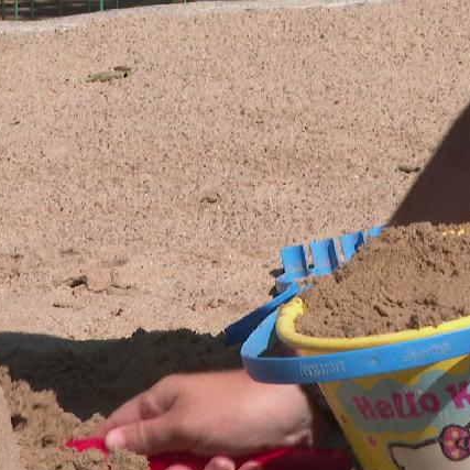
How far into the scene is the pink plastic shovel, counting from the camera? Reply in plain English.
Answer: Along the camera's viewing axis, the pink plastic shovel is 1.157m out.
